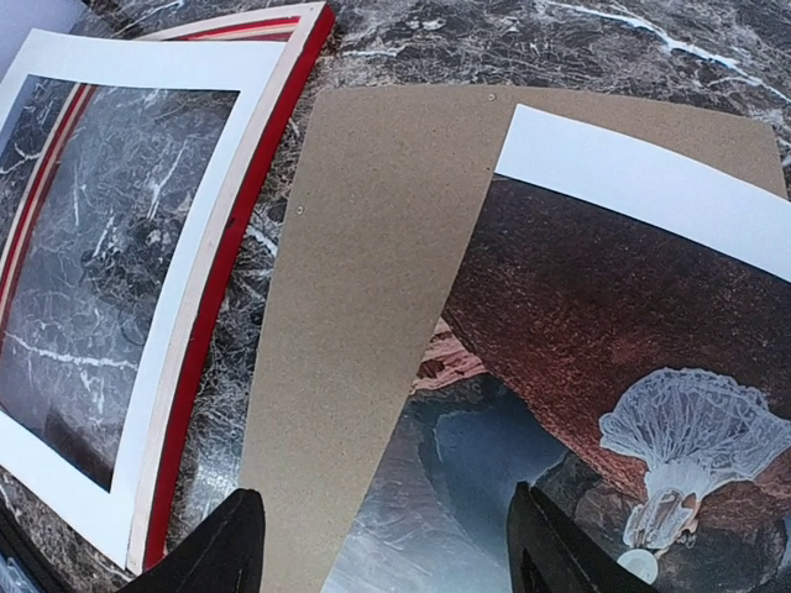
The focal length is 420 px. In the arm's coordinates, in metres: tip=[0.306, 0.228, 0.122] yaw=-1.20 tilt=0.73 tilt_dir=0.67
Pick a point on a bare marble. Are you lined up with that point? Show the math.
Bare marble: at (712, 54)
Going straight down, the gripper lands at: (442, 456)
Error right in the picture: about 0.206 m
Error up in the picture: about 0.234 m
Picture right, in the arm's axes = (cos(yaw), sin(yaw)) = (cos(-1.20), sin(-1.20)) = (0.362, -0.932)
Picture up, in the arm's axes = (-sin(yaw), cos(yaw)) = (0.932, 0.362)
Move = error right * picture right + error up * picture up = 0.206 * (0.362, -0.932) + 0.234 * (0.932, 0.362) = (0.293, -0.107) m
Target = tip + move = (0.306, 0.228) + (0.293, -0.107) = (0.599, 0.121) m
Length of the move = sqrt(0.293^2 + (-0.107)^2) = 0.312 m
Lined up (within 0.02 m)? 0.312 >= 0.02, so no
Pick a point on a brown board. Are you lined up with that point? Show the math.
Brown board: at (397, 161)
Going straight down, the gripper lands at: (442, 456)
Error right in the picture: about -0.019 m
Error up in the picture: about 0.160 m
Picture right, in the arm's axes = (cos(yaw), sin(yaw)) = (cos(-1.20), sin(-1.20)) = (0.362, -0.932)
Picture up, in the arm's axes = (-sin(yaw), cos(yaw)) = (0.932, 0.362)
Move = error right * picture right + error up * picture up = -0.019 * (0.362, -0.932) + 0.160 * (0.932, 0.362) = (0.142, 0.076) m
Target = tip + move = (0.306, 0.228) + (0.142, 0.076) = (0.448, 0.304) m
Length of the move = sqrt(0.142^2 + 0.076^2) = 0.161 m
Lined up (within 0.02 m)? 0.161 >= 0.02, so no
